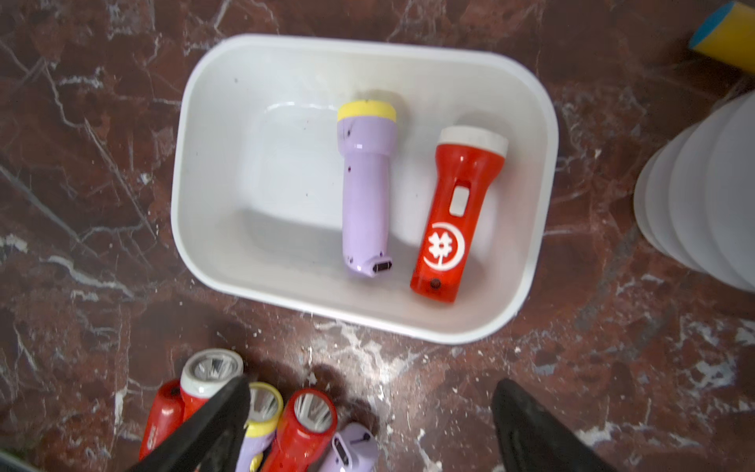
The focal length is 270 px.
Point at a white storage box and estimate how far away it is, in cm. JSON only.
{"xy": [255, 210], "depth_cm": 24.9}
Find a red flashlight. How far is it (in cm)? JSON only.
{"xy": [470, 151], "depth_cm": 17.5}
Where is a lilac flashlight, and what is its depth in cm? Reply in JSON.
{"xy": [368, 117], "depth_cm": 19.0}
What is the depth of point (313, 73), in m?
0.195
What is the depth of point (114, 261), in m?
0.280
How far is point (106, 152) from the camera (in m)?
0.276
